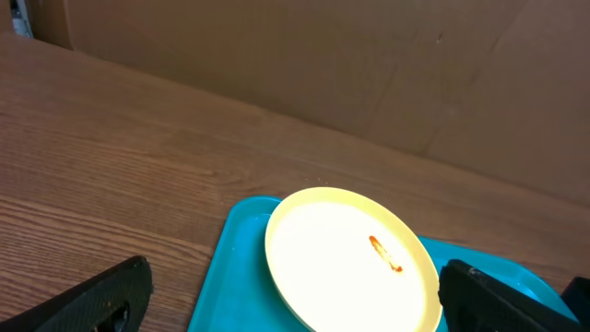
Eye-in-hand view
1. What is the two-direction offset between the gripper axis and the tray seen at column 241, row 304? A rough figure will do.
Left by 5 centimeters, then down by 14 centimeters.
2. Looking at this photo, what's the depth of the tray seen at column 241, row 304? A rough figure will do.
25 centimeters.
